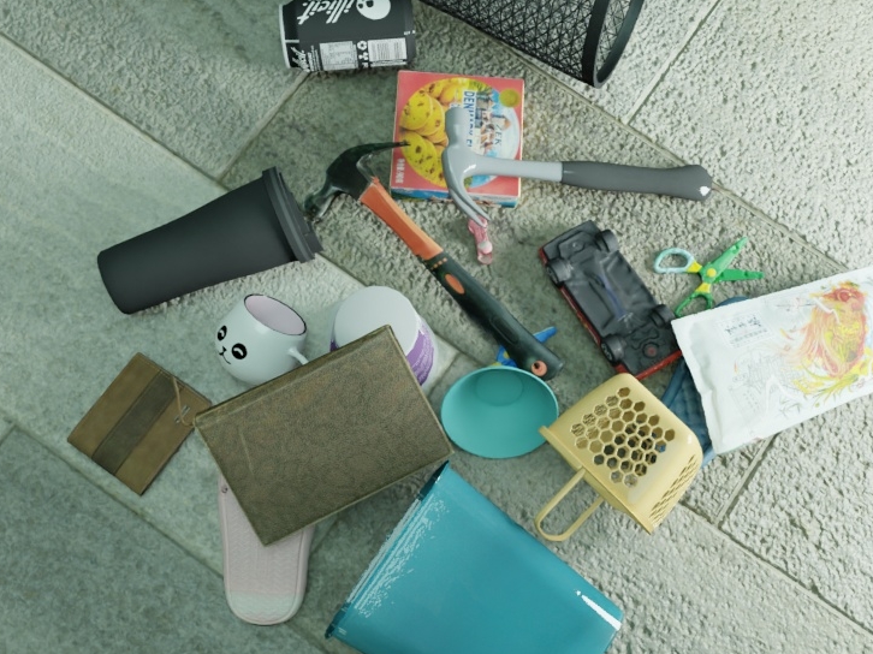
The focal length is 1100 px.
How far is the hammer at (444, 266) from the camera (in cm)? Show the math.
Opposite edges: (318, 191), (563, 365)
True size across the view ~ 32.2 cm
Size in the image = sqrt((563 - 318)**2 + (365 - 191)**2) = 301 px
Depth = focal length * true size / size in the image = 1100 * 32.2 / 301 = 117.7 cm
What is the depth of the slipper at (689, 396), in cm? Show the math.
Opposite edges: (740, 295), (704, 464)
True size across the view ~ 18.5 cm
Size in the image = sqrt((740 - 704)**2 + (464 - 295)**2) = 173 px
Depth = focal length * true size / size in the image = 1100 * 18.5 / 173 = 117.6 cm
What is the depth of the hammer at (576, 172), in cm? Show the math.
Opposite edges: (444, 125), (711, 192)
True size across the view ~ 30.3 cm
Size in the image = sqrt((711 - 444)**2 + (192 - 125)**2) = 275 px
Depth = focal length * true size / size in the image = 1100 * 30.3 / 275 = 121.2 cm
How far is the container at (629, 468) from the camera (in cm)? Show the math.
Opposite edges: (545, 440), (698, 440)
True size across the view ~ 15.0 cm
Size in the image = 698 - 545 = 153 px
Depth = focal length * true size / size in the image = 1100 * 15.0 / 153 = 107.8 cm
